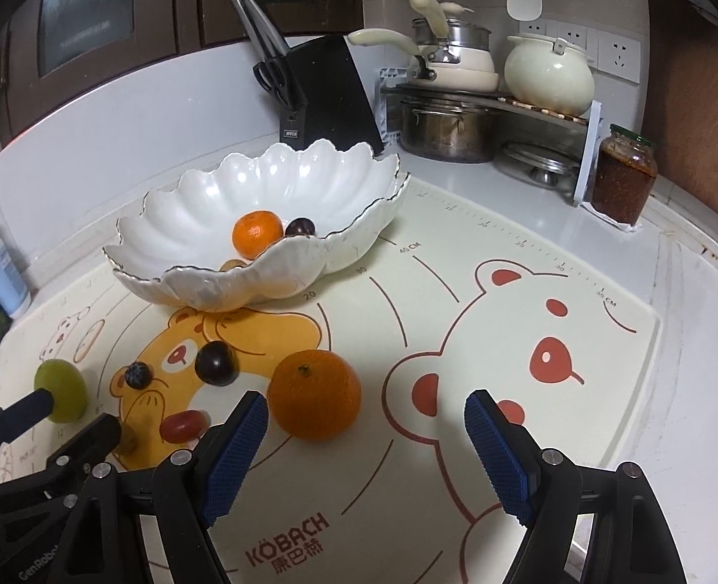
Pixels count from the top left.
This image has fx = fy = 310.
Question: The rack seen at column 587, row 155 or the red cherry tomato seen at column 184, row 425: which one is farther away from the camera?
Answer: In this photo, of the rack seen at column 587, row 155 and the red cherry tomato seen at column 184, row 425, the more distant one is the rack.

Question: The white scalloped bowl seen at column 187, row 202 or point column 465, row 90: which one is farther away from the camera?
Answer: In this photo, of the white scalloped bowl seen at column 187, row 202 and point column 465, row 90, the more distant one is point column 465, row 90.

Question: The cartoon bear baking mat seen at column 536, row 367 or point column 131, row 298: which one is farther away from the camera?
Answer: In this photo, of the cartoon bear baking mat seen at column 536, row 367 and point column 131, row 298, the more distant one is point column 131, row 298.

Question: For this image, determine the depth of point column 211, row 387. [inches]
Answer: Looking through the camera, point column 211, row 387 is about 6.9 inches away.

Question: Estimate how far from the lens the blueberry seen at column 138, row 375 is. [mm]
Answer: The range from the camera to the blueberry seen at column 138, row 375 is 166 millimeters.

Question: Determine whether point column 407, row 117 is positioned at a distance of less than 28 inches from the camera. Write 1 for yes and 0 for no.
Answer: 1

